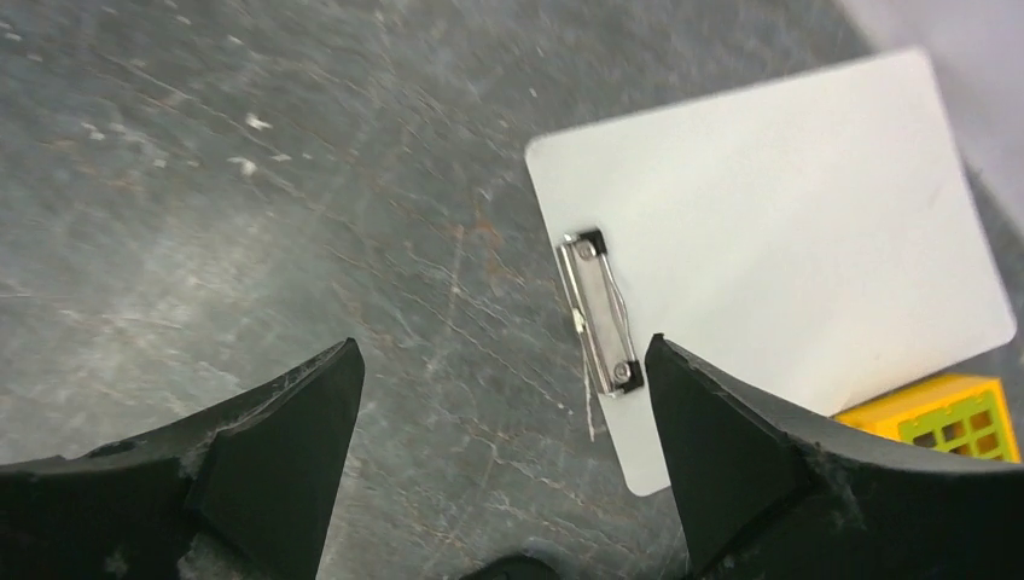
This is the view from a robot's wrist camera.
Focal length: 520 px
How wide is the metal clip located at x=592, y=290 where the fingers would close on it? 0.032 m.
Determine the length of the metal clip located at x=592, y=290. 0.095 m.
Estimate the real-world distance between the metal clip located at x=592, y=290 and the clipboard located at x=773, y=193. 0.141 m.
What's the distance from my viewpoint to the metal clip located at x=592, y=290? 0.306 m.
